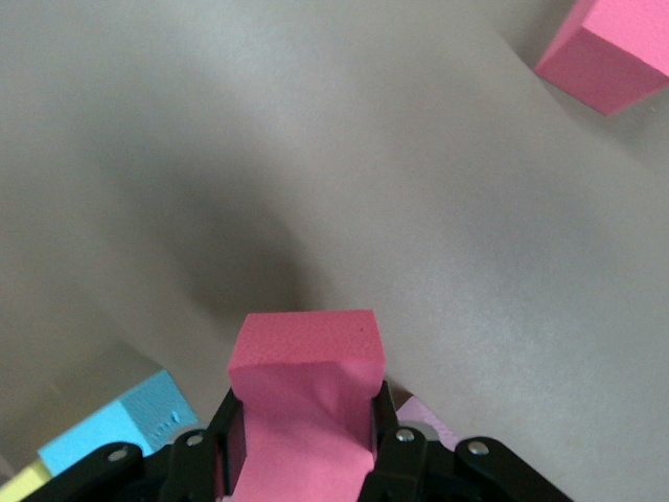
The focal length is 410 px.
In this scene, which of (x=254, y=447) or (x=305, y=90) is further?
(x=305, y=90)

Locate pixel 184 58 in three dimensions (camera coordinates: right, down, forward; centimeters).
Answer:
(-11.2, -14.4, 29.6)

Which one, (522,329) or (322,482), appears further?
(522,329)

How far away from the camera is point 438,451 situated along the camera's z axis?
115 millimetres

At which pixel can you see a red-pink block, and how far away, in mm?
(306, 403), 139 mm

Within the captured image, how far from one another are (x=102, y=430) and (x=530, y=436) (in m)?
0.284

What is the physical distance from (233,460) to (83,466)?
0.139 feet

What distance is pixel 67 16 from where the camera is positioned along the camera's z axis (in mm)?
300

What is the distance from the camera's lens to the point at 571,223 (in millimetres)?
285

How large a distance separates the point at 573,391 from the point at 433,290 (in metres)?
0.124

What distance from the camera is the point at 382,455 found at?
0.350ft

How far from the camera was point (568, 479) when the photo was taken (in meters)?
0.287

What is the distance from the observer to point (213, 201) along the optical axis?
296 millimetres

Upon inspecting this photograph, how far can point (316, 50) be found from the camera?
0.955 feet

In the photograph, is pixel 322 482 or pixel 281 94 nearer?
pixel 322 482

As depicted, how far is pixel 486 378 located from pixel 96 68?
36.6 cm

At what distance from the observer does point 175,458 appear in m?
0.106

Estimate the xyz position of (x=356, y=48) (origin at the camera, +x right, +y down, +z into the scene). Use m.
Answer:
(0.015, -0.147, 0.290)
